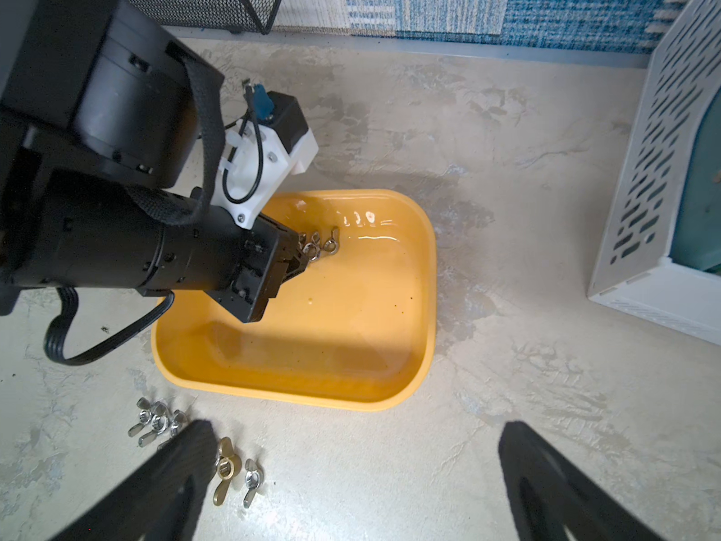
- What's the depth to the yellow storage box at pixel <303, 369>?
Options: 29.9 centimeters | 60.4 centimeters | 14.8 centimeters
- 29.9 centimeters
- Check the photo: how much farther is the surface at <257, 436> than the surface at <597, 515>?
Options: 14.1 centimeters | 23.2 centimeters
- 23.2 centimeters
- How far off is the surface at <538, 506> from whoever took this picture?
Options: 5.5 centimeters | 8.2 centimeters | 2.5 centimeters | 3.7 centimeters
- 8.2 centimeters
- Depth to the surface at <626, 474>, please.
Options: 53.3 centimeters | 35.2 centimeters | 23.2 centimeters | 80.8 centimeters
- 23.2 centimeters
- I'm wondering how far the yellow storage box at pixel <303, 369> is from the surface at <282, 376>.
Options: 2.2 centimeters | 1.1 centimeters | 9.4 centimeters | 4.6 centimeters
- 2.2 centimeters
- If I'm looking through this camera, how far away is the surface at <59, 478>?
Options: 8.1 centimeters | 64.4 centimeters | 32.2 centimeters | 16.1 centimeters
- 32.2 centimeters
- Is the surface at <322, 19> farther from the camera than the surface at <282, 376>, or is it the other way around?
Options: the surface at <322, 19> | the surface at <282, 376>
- the surface at <322, 19>
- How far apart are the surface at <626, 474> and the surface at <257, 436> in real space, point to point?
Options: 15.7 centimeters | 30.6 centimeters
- 30.6 centimeters
